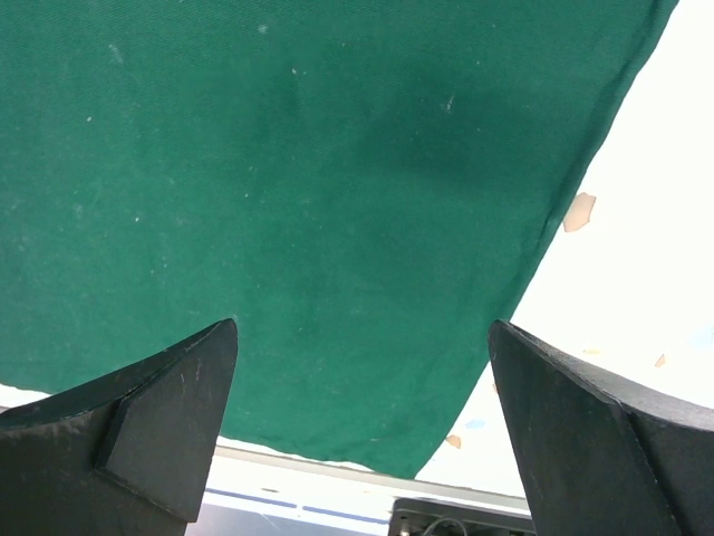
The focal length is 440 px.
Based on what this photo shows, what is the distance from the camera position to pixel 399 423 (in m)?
0.292

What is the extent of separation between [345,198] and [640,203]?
0.124 metres

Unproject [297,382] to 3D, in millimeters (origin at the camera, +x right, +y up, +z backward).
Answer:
(-44, -69, -281)

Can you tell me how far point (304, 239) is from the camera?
20.8cm

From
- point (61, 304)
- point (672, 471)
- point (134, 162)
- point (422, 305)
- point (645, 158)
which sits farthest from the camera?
point (61, 304)

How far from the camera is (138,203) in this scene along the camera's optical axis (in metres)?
0.205

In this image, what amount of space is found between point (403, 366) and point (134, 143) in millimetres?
178

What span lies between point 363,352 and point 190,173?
0.132 metres

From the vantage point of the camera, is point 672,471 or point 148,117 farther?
point 148,117

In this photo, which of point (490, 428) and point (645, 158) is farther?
point (490, 428)

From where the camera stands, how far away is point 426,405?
27.7 centimetres

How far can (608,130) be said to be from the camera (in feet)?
0.522

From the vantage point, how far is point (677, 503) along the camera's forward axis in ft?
0.204

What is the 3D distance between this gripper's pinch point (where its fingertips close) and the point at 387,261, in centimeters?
6.7

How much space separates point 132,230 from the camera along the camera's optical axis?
21.6 cm

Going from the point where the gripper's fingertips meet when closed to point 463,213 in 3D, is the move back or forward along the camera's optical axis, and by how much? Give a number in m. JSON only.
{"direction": "forward", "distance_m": 0.040}

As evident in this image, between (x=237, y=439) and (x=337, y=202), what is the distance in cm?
22.5

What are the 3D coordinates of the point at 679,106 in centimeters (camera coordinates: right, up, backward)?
(11.3, 6.0, -15.5)

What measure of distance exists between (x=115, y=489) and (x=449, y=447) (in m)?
0.272

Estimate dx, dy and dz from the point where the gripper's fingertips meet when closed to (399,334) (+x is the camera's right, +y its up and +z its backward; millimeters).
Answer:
(20, -15, -91)

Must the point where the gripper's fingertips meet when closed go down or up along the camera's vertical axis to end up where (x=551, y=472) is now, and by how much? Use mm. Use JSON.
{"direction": "down", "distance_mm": 27}

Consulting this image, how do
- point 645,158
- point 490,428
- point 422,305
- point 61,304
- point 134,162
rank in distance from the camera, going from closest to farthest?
1. point 645,158
2. point 134,162
3. point 422,305
4. point 61,304
5. point 490,428

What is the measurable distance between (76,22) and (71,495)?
0.169m

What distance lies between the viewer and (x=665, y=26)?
0.137 meters

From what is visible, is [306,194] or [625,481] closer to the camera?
[625,481]

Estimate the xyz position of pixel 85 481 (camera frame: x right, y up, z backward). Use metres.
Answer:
(-0.045, -0.033, -0.070)

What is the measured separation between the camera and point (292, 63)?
0.160 m
